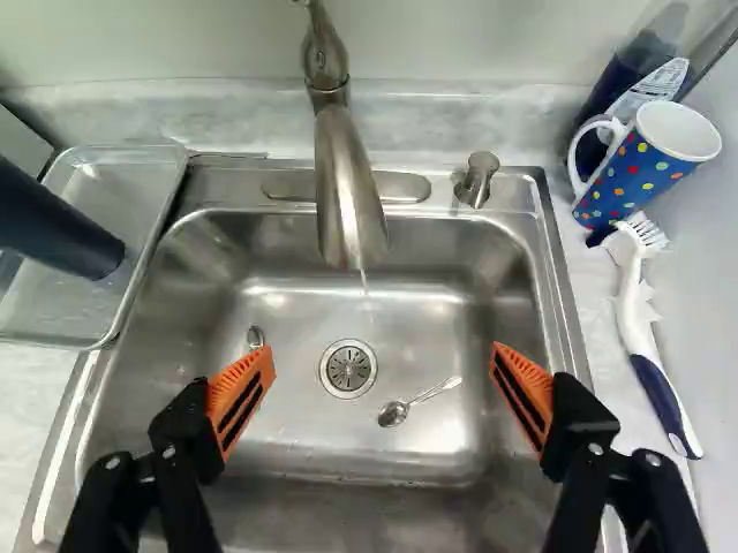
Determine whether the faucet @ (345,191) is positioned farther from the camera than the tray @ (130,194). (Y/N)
N.
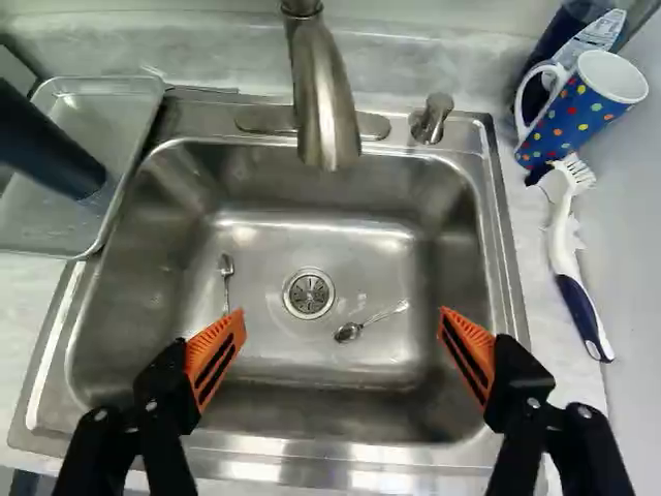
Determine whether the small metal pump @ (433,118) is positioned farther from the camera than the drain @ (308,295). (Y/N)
N.
